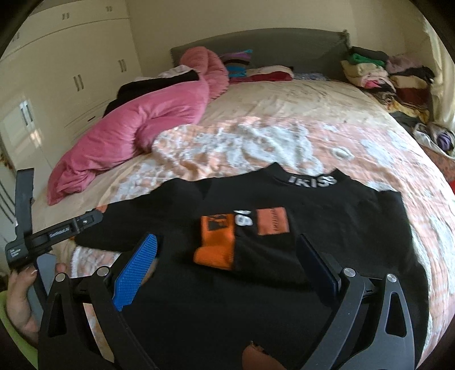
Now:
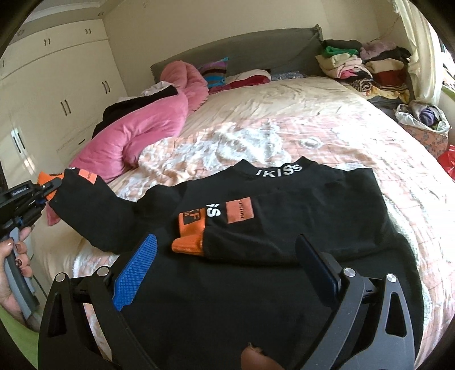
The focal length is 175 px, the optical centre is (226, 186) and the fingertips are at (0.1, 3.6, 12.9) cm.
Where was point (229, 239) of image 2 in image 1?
[260, 254]
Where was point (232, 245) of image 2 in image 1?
[264, 262]
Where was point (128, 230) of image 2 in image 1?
[138, 228]
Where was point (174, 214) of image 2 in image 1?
[195, 216]
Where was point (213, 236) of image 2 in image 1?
[244, 250]
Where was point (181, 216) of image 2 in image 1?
[204, 220]
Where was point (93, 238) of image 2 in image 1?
[98, 232]
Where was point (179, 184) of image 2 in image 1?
[201, 180]
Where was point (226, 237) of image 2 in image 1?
[257, 252]
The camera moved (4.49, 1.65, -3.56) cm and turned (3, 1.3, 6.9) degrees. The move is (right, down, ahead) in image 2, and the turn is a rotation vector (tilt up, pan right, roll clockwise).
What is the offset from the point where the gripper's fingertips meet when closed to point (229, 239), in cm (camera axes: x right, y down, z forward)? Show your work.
In image 1: (260, 254)
Lens distortion: too large to triangulate
Depth ≈ 22.7 cm
Right of the camera = (x − centre x) × depth ÷ focal length = (229 − 226) × 22.7 ÷ 175 = 0.4 cm
Down from the camera = (y − centre y) × depth ÷ focal length = (239 − 186) × 22.7 ÷ 175 = 6.9 cm
From the fingertips = (right, down, depth) − fingertips = (0.4, 6.9, 22.7) − (0.1, 3.6, 12.9) = (0.3, 3.3, 9.8) cm
Would the fingertips close on that exact spot? no
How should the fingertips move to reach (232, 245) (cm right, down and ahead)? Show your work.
In image 1: (264, 262)
Lens distortion: too large to triangulate
Depth ≈ 21.8 cm
Right of the camera ≈ 0.8 cm
Down from the camera ≈ 7.6 cm
From the fingertips = (right, down, depth) − fingertips = (0.8, 7.6, 21.8) − (0.1, 3.6, 12.9) = (0.7, 4.0, 8.9) cm
Would the fingertips close on that exact spot? no
